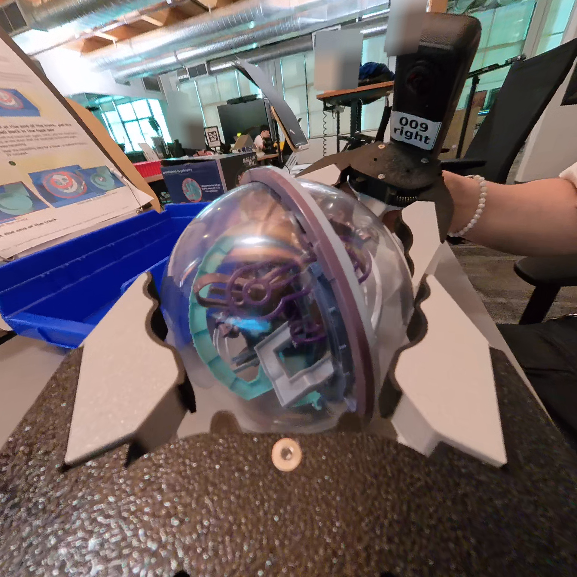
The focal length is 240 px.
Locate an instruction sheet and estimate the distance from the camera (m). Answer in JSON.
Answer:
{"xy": [47, 175], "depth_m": 0.352}

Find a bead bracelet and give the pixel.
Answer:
[482,196]

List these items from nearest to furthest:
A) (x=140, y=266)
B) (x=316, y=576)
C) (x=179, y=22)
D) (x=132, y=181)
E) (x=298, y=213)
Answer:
(x=316, y=576)
(x=298, y=213)
(x=140, y=266)
(x=132, y=181)
(x=179, y=22)

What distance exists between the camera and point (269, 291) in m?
0.10

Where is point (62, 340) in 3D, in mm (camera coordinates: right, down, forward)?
(-237, 55, 253)

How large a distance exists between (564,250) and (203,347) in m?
0.44

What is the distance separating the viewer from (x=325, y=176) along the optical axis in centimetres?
21.5

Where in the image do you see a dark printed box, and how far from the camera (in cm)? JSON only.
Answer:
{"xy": [199, 184], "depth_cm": 54.7}

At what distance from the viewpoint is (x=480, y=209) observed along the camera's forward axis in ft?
0.90

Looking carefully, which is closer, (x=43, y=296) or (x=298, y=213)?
(x=298, y=213)

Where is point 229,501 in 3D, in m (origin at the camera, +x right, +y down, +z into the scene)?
(-0.011, 0.038, 0.044)

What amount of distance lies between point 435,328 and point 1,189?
0.49 meters

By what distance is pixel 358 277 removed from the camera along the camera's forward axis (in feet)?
0.35

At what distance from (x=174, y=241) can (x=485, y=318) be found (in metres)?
0.51

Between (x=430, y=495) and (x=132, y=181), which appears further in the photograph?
(x=132, y=181)

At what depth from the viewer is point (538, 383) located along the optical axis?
26.3 cm

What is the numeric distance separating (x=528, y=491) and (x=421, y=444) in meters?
0.02

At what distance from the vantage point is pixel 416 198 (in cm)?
20.2

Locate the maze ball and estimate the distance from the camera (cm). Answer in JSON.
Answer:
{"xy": [287, 299], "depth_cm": 10.3}

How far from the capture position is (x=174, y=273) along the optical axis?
12.2 cm

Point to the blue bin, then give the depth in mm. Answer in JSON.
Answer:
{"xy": [78, 274], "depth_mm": 337}

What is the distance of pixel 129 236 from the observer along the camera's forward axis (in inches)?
15.84
